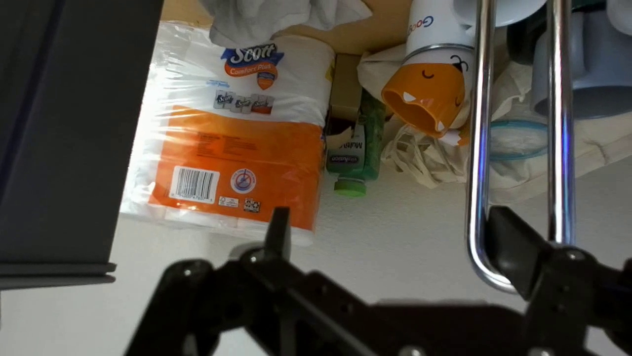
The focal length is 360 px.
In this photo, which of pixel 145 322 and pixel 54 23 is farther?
pixel 54 23

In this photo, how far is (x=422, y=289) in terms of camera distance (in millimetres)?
845

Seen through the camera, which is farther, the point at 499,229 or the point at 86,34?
the point at 86,34

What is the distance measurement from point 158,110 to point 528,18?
494 millimetres

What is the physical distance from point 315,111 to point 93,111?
0.340 m

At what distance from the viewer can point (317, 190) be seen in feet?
1.870

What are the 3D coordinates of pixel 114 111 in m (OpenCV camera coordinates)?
(-0.156, -0.052, 0.277)

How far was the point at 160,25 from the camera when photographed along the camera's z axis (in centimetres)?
58.5

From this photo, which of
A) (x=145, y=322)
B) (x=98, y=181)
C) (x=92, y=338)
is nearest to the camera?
(x=145, y=322)

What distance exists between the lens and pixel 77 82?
238 mm

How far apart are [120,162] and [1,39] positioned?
0.387ft

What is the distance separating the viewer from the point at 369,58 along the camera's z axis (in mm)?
552

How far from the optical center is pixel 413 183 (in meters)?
0.897

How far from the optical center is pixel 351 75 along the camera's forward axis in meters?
0.590

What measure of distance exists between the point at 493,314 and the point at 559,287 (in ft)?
0.060

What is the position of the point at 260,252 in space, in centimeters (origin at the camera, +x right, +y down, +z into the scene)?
(-1.9, 2.4, 11.7)

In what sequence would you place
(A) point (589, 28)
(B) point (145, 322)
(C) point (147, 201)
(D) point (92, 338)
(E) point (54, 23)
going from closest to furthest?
(B) point (145, 322), (E) point (54, 23), (A) point (589, 28), (C) point (147, 201), (D) point (92, 338)

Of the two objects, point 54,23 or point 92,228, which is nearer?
point 54,23

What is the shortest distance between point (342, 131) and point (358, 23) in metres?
0.160

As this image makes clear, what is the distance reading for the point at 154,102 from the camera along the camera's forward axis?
0.555m

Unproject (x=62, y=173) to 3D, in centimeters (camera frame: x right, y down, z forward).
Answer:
(-16.5, -0.4, 23.5)

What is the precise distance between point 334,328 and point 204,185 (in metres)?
0.469

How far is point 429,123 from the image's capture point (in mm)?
443
